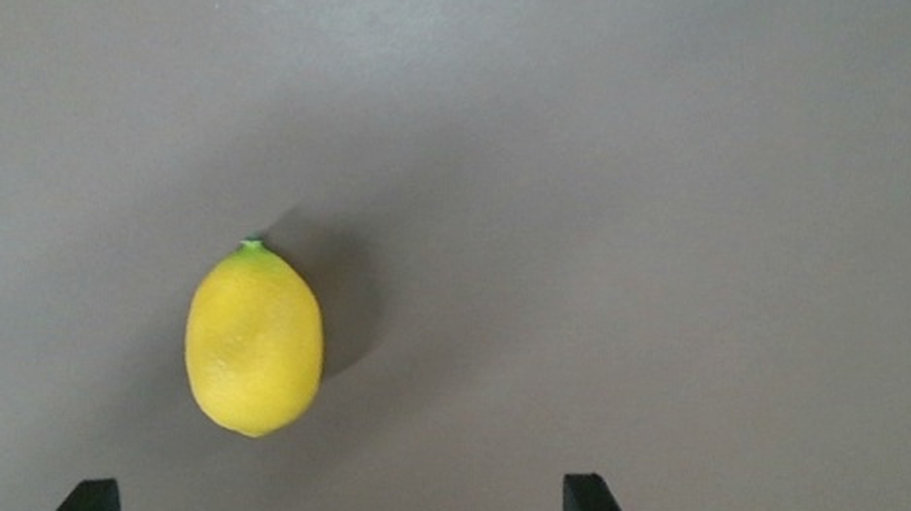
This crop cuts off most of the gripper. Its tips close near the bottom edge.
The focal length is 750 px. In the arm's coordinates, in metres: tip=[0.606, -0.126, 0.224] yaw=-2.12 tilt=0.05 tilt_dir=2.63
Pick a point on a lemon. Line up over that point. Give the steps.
Lemon: at (253, 342)
Spot straight below the gripper: (366, 256)
Offset right in the picture ≈ -0.048 m
Offset up in the picture ≈ -0.026 m
Picture right, in the arm's axes = (cos(yaw), sin(yaw)) = (cos(-2.12), sin(-2.12)) = (-0.522, -0.853)
Picture up, in the arm's axes = (-sin(yaw), cos(yaw)) = (0.853, -0.522)
Move = offset right * picture right + offset up * picture up = -0.048 * (-0.522, -0.853) + (-0.026) * (0.853, -0.522) = (0.003, 0.055) m
Goal = tip + move = (0.606, -0.126) + (0.003, 0.055) = (0.609, -0.071) m
Distance to move = sqrt(0.003^2 + 0.055^2) = 0.055 m
Lined up to begin with (within 0.02 m)? 0.055 >= 0.02, so no
